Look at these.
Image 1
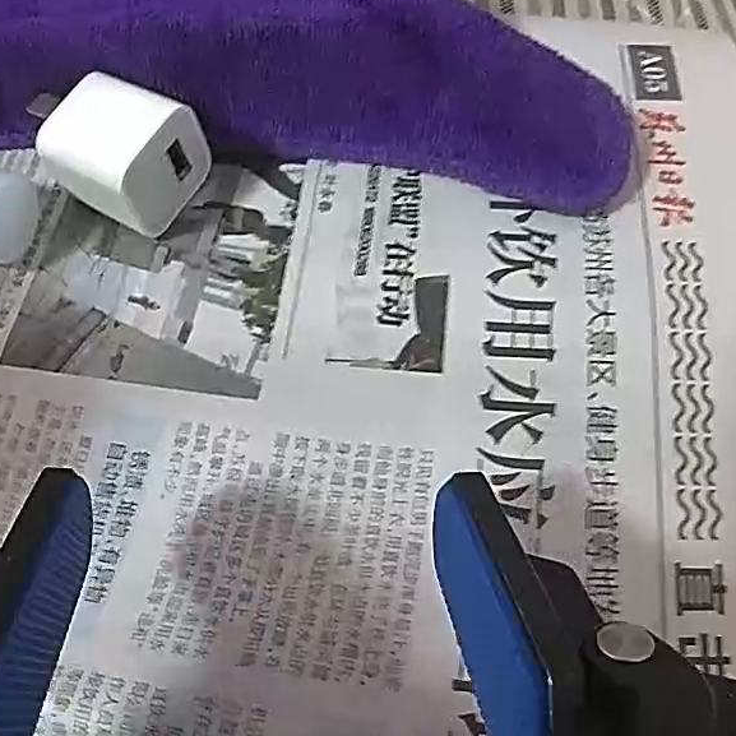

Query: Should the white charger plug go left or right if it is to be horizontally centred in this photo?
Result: right
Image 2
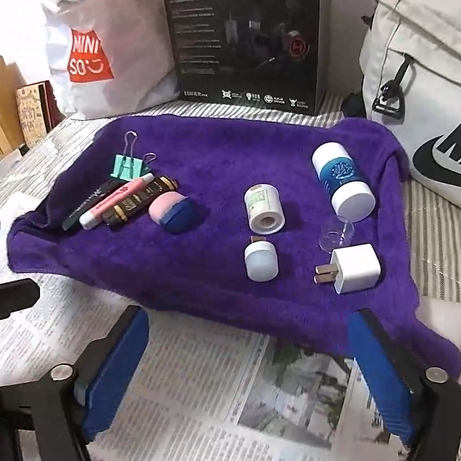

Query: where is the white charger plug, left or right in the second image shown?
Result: right
